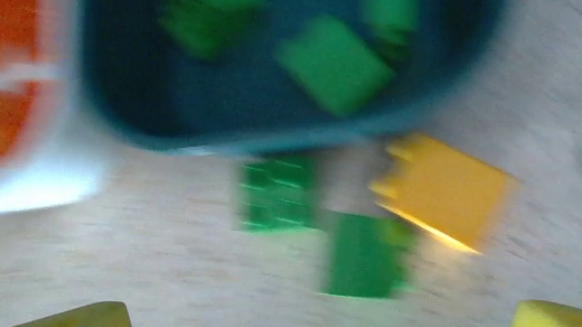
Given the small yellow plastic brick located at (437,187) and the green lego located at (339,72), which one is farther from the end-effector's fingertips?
The green lego

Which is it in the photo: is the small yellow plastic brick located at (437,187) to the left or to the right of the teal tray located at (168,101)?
Right

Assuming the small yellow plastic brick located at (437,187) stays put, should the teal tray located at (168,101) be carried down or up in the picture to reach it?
Down

